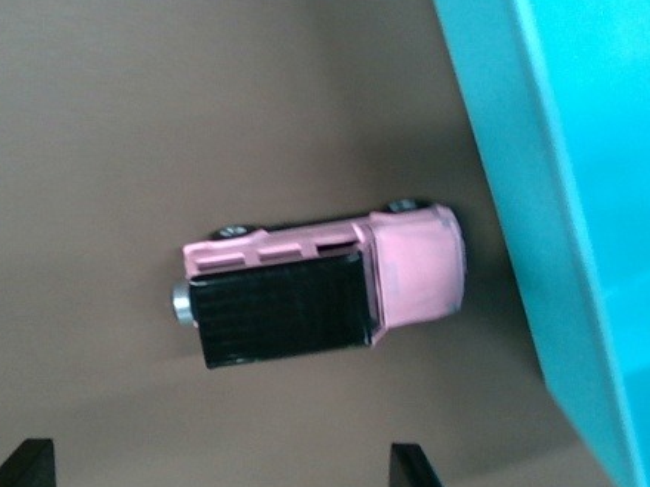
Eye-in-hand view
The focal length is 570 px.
**Question:** Taking leftward in the camera view as positive, is the sideways position of the jeep @ (409, 266) minus that of the gripper negative or positive?
**Answer:** negative

**Question:** Once the photo is flipped top to bottom, which side of the frame holds the bin @ (572, 111), right or left?
**Answer:** right

